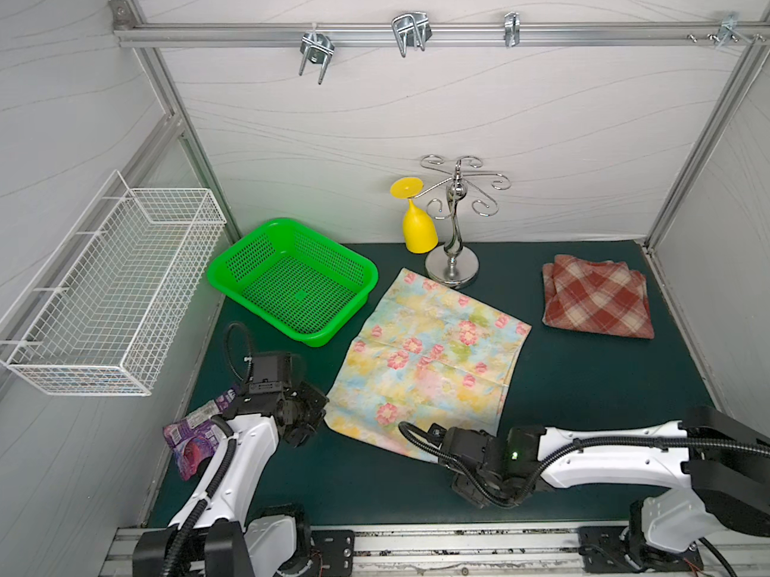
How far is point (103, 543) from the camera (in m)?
0.758
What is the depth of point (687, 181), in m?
1.099
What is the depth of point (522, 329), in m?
1.042
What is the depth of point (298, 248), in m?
1.188
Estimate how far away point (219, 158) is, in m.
1.050
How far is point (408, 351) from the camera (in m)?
1.000
